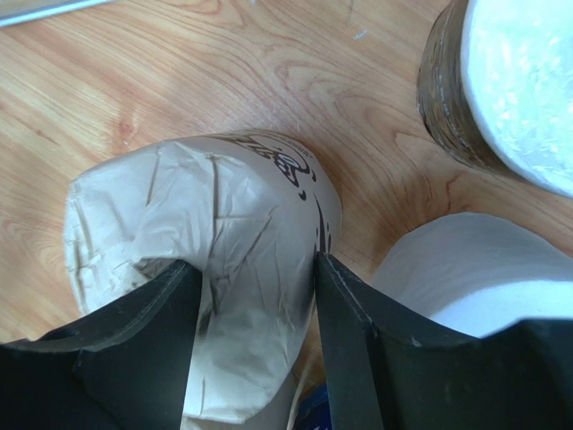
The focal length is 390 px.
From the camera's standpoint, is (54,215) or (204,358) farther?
(54,215)

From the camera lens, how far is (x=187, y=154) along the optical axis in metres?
0.127

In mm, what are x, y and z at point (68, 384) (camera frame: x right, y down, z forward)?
(-30, 23, 50)

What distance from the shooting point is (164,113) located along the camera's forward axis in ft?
0.789

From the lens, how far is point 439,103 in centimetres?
16.4

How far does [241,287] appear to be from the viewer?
12.9 cm

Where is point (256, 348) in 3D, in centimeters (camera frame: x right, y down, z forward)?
(-1.1, 4.7, 13.4)

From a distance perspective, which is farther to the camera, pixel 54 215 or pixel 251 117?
pixel 54 215

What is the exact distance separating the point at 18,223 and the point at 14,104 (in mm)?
89

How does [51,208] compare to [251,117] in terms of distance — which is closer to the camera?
[251,117]

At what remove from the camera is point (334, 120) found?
22.4cm

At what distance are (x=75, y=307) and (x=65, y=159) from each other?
11.5 centimetres

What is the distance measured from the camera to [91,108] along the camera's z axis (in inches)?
9.80

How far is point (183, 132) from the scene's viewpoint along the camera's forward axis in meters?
0.241

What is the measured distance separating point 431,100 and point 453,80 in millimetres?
47

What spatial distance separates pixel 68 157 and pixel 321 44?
0.187 metres

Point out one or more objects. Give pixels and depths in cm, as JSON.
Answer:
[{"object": "dark-wrapped roll", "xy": [453, 107], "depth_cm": 14.3}, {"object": "white roll", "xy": [490, 270], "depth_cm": 14.3}]

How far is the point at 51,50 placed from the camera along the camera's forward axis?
0.245 m
